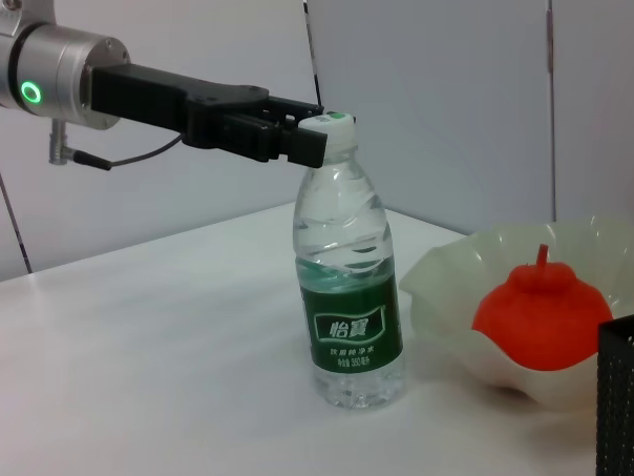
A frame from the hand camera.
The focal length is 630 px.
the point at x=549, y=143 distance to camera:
53.8 centimetres
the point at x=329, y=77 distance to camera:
84.1 centimetres
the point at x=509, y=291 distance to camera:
39.1 centimetres
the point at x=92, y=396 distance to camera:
46.6 centimetres
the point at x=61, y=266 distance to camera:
75.8 centimetres
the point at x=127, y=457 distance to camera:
39.0 centimetres
